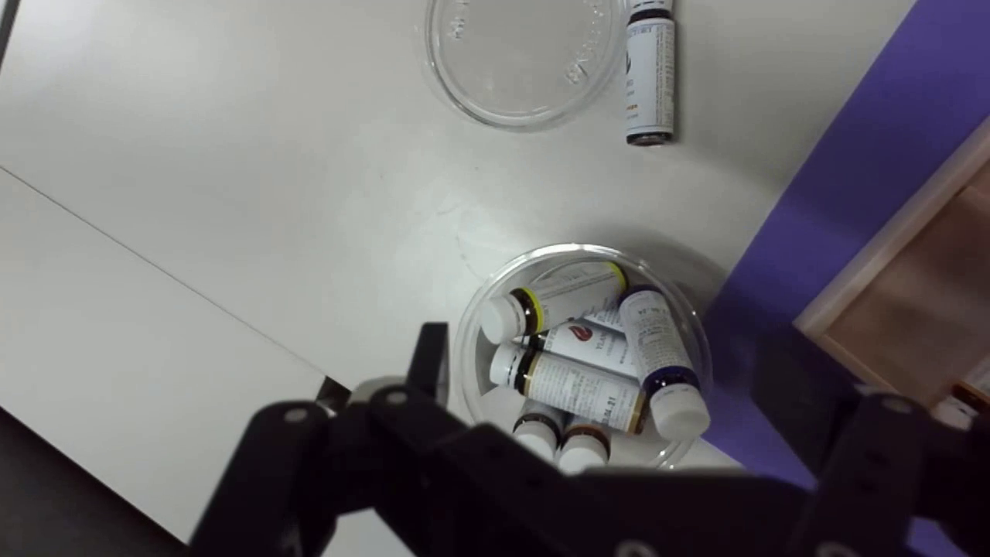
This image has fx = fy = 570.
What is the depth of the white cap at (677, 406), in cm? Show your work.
Actual size ≈ 2.4 cm
Endpoints: (671, 386), (688, 439)
Size in the image = √((688 - 671)² + (439 - 386)²) = 56 px
Distance = focal length × actual size / size in the image = 570 × 2.4 / 56 = 24.4 cm
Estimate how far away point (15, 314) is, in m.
0.441
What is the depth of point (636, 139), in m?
0.296
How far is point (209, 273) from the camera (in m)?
0.393
